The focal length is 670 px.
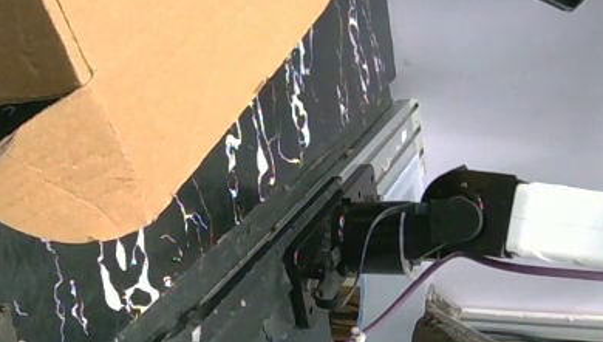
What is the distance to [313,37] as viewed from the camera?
0.564 metres

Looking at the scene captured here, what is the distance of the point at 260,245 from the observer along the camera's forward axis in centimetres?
47.2

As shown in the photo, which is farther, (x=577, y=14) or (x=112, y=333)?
(x=577, y=14)

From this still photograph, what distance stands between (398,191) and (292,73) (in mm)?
286

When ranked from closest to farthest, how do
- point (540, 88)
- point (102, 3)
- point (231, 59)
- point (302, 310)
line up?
point (102, 3) < point (231, 59) < point (302, 310) < point (540, 88)

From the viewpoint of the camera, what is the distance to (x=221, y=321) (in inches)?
16.48

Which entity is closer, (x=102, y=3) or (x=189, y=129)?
(x=102, y=3)

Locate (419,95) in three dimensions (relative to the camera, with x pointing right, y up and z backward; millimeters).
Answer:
(137, 87, -825)

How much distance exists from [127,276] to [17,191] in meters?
0.129

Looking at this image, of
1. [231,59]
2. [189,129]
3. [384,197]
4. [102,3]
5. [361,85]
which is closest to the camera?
[102,3]

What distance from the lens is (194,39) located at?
0.921 ft

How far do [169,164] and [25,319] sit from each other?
9.1 cm

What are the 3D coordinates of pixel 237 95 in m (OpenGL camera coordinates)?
(-0.030, 0.034, -0.311)

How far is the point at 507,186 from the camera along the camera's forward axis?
1.675ft

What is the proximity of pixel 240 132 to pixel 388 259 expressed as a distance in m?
0.178

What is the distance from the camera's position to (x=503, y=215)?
50.8cm

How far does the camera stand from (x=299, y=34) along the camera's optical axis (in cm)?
37.7

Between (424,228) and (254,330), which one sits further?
(424,228)

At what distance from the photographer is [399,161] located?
0.765 m

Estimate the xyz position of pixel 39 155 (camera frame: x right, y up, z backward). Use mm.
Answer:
(-86, 5, -211)

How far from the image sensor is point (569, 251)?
19.23 inches

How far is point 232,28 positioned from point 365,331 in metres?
0.399

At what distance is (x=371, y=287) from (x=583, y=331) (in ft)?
1.029
